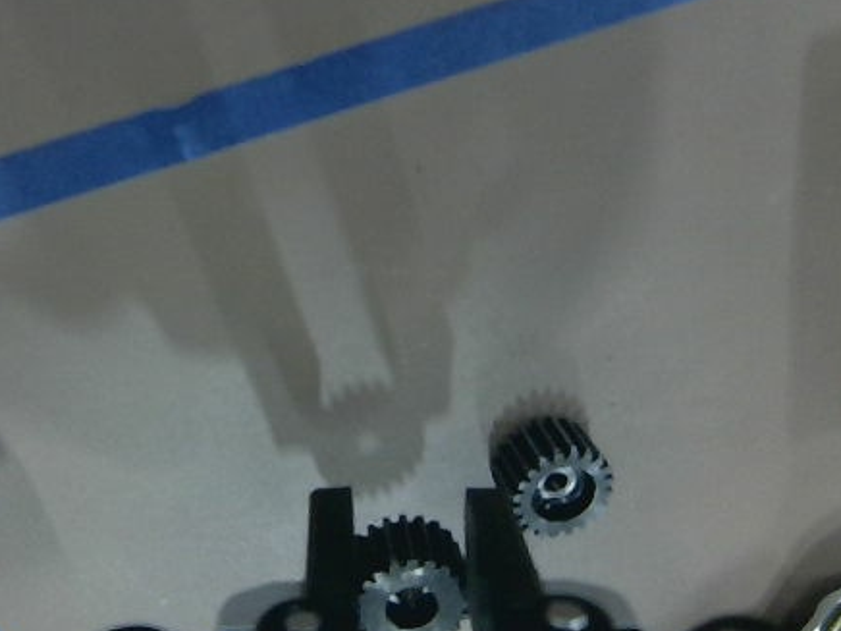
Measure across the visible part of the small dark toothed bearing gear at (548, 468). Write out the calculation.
Physical size ≈ 2.3 cm
Edge pixels: (521, 424), (583, 524)
Size in pixels = √((583 − 521)² + (524 − 424)²) = 118 px
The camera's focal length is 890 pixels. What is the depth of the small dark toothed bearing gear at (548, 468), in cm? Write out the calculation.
Depth = focal length × physical size ÷ size in pixels = 890 × 2.3 ÷ 118 = 17.3 cm
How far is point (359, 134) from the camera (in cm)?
14.9
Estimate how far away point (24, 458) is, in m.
0.159
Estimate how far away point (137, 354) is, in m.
0.156
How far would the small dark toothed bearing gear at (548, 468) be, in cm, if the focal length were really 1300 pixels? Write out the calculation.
Depth = focal length × physical size ÷ size in pixels = 1300 × 2.3 ÷ 118 = 25.3 cm
